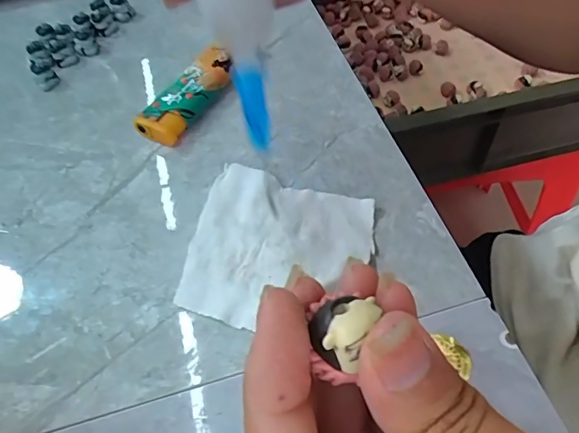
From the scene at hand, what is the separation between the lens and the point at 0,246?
0.20 m

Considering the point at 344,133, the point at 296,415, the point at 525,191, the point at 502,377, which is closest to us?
the point at 296,415

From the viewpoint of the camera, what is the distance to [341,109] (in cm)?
23.1

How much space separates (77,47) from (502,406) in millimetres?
263

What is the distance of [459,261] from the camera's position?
0.18 meters

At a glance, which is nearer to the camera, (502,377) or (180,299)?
(502,377)

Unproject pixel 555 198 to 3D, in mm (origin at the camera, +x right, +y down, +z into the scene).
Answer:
(373, -26, 683)

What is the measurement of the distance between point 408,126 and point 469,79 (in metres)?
0.29

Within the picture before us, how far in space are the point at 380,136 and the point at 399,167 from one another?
2.0 centimetres

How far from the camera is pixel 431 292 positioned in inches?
6.83

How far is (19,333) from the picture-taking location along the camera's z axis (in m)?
0.17

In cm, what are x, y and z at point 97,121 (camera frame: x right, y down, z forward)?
(-9.4, -4.7, 23.7)

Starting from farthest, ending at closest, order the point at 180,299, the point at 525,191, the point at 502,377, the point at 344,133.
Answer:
the point at 525,191
the point at 344,133
the point at 180,299
the point at 502,377

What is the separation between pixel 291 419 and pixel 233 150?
143 mm

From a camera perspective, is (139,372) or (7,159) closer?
(139,372)

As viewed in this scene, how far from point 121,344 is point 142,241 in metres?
0.04

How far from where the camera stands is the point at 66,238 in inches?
7.79

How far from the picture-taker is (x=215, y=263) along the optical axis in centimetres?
18.4

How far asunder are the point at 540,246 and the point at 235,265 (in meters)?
0.22

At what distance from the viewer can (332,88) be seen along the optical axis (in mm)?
240

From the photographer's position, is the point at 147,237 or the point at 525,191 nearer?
the point at 147,237

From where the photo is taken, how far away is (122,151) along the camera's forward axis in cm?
22.4

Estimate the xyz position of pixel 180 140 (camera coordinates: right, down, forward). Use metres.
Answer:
(-0.050, -0.035, 0.223)
